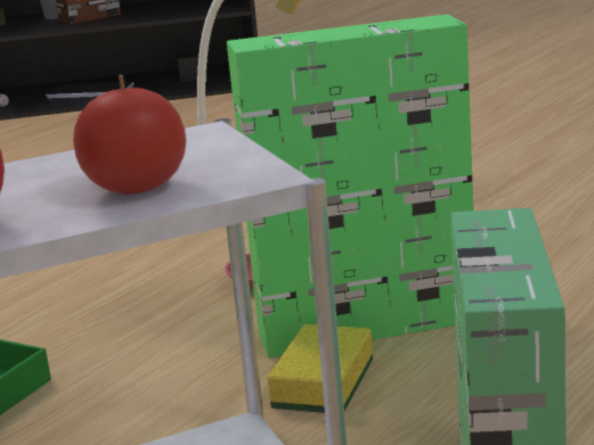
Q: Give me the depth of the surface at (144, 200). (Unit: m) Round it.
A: Close to 0.74 m.
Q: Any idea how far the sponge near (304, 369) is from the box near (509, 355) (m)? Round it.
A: roughly 0.33 m
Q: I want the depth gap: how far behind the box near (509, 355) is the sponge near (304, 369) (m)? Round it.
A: by 0.30 m
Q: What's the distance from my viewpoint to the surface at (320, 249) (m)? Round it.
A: Maybe 0.75 m.
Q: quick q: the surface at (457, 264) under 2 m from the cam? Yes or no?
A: yes
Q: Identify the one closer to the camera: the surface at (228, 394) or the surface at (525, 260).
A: The surface at (525, 260) is nearer.
